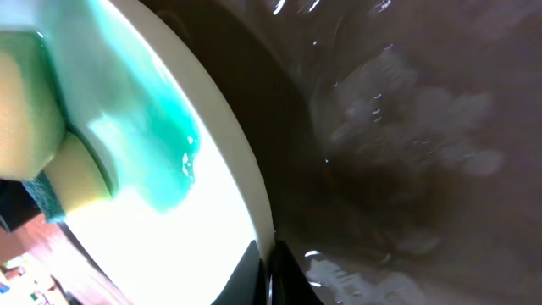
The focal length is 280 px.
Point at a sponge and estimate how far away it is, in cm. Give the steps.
Location: (32, 127)
Endpoints: (32, 36), (32, 179)
Span in pixels = 179 - 36 = 143 px
True span: about 6.6 cm
Depth = focal length * true span / span in pixels = 280 * 6.6 / 143 = 12.9 cm
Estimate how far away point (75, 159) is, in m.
0.144
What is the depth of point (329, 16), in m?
0.063
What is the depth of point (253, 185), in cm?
8.0
